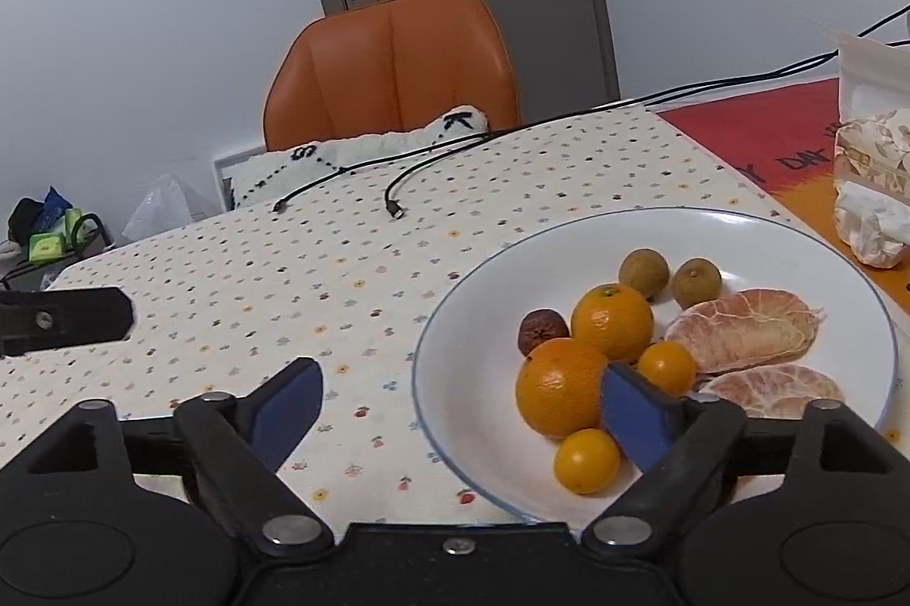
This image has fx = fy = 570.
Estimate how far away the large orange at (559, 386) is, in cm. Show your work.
Real size: about 4.0 cm
Opposite edges: (552, 436), (567, 338)
Size in pixels = sqrt((567 - 552)^2 + (436 - 338)^2) = 99 px
Distance = focal length * real size / size in pixels = 570 * 4.0 / 99 = 23.0 cm
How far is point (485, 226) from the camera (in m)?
0.425
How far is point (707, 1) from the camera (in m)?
1.146
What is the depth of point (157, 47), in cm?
157.8
